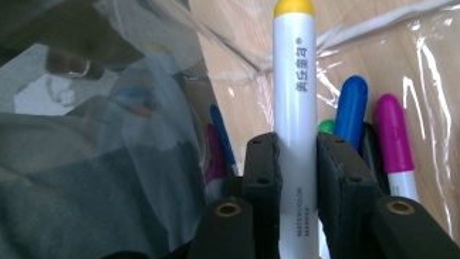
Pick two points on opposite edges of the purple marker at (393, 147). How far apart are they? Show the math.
Physical span ≈ 1.6 cm
Edge pixels: (380, 150), (408, 145)
Span in pixels = sqrt((408 - 380)^2 + (150 - 145)^2) = 28 px
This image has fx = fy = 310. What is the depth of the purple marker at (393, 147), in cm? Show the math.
Distance = focal length * physical span / span in pixels = 310 * 1.6 / 28 = 17.7 cm
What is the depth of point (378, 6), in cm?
20.3
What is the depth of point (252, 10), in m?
0.24
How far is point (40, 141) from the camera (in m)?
0.29
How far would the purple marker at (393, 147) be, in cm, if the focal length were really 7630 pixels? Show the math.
Distance = focal length * physical span / span in pixels = 7630 * 1.6 / 28 = 436.0 cm
